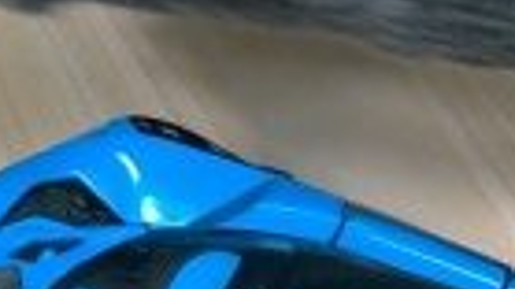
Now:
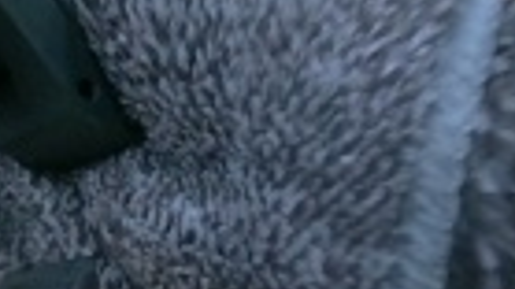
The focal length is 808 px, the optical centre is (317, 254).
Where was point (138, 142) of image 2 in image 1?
moved
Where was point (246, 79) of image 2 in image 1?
moved
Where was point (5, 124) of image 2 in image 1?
moved
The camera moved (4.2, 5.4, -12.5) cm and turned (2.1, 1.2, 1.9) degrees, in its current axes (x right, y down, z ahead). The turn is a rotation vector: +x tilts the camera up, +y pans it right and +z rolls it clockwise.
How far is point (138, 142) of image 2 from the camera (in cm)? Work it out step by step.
Match in image 1: it moved, so can't triangulate
Depth by eye ≈ 11.0 cm
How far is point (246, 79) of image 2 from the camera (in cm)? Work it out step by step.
Match in image 1: it moved, so can't triangulate
Depth by eye ≈ 10.2 cm
